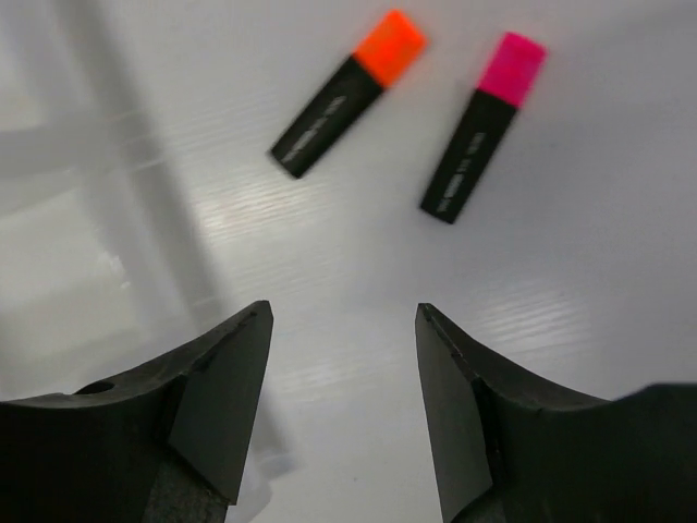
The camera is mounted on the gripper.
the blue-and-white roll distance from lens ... Not in the image.
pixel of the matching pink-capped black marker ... <484, 126>
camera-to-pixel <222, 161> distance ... 26 centimeters.
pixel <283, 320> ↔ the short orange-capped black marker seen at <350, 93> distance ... 14 centimeters.
